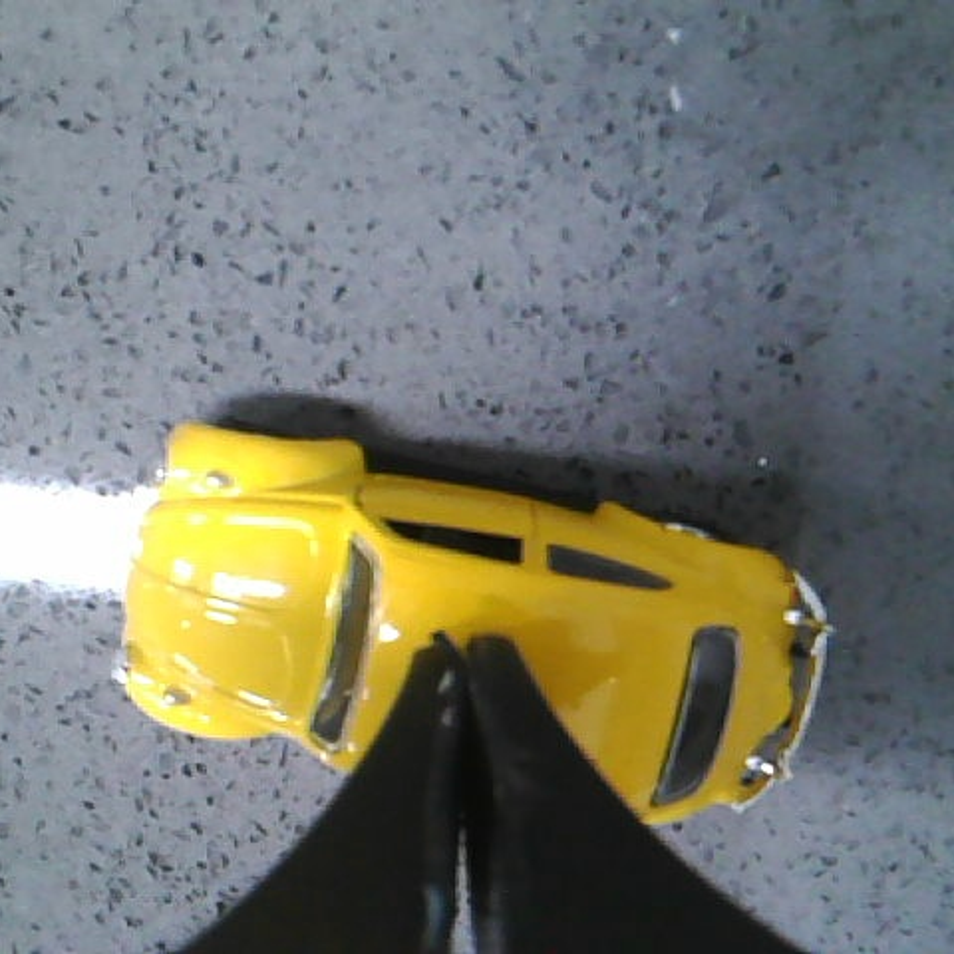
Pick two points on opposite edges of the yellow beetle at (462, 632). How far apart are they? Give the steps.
Physical size ≈ 10.1 cm
Edge pixels: (136, 556), (810, 713)
Size in the image = sqrt((810 - 136)^2 + (713 - 556)^2) = 692 px
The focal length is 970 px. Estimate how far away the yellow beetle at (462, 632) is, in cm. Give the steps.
Depth = focal length * physical size / size in the image = 970 * 10.1 / 692 = 14.2 cm
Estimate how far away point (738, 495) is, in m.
0.163
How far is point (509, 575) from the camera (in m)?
0.126
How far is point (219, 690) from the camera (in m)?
0.136
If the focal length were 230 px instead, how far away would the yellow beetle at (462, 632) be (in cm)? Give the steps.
Depth = focal length * physical size / size in the image = 230 * 10.1 / 692 = 3.4 cm
